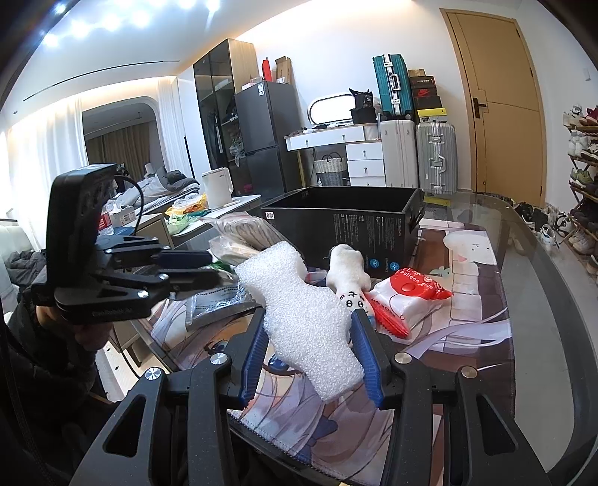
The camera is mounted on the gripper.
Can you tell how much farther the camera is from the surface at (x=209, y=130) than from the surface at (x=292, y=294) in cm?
The surface at (x=209, y=130) is farther by 248.3cm.
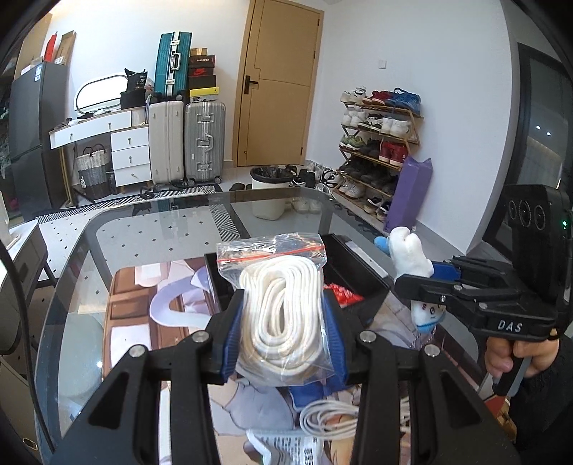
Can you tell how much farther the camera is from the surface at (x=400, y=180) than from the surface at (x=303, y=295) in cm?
The surface at (x=400, y=180) is farther by 118.9cm.
